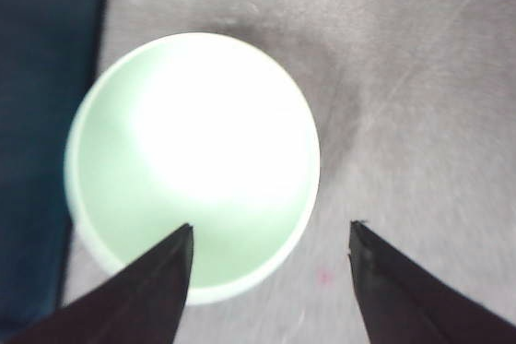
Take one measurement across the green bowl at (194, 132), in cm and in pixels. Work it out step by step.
True size ≈ 13.8 cm
Edge pixels: (74, 117), (311, 209)
Apparent size = √((311 - 74)² + (209 - 117)²) = 254 px
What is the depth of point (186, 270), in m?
0.114
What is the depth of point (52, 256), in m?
0.276
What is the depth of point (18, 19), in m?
0.295
